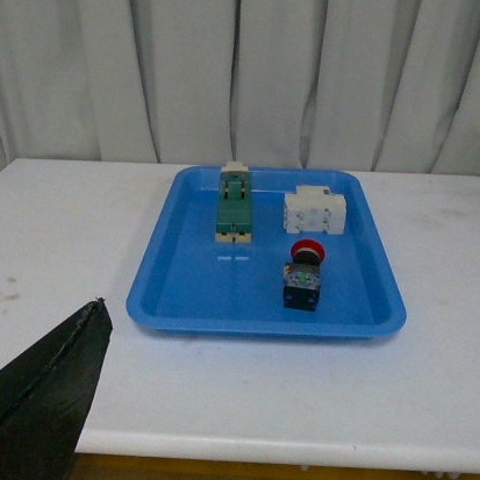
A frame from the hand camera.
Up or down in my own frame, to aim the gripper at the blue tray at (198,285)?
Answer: down
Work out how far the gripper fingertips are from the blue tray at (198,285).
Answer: roughly 0.41 m
